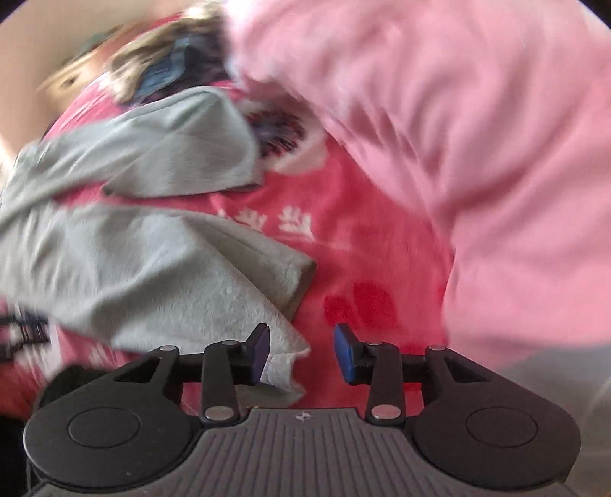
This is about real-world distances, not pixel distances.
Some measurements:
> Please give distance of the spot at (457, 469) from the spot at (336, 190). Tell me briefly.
Around 33.2 cm, point to point.
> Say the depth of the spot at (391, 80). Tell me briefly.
Roughly 17.6 cm from the viewpoint.
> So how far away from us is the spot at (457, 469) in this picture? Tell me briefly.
About 3.6 cm from the camera.
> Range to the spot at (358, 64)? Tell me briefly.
Estimated at 19.1 cm.
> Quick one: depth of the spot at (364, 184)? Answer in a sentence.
The camera is 34.2 cm from the spot at (364, 184).
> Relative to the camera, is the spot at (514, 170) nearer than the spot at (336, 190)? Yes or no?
Yes.
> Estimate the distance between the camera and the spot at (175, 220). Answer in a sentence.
It's 29.9 cm away.
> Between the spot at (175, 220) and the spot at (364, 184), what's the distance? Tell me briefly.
Around 23.3 cm, point to point.
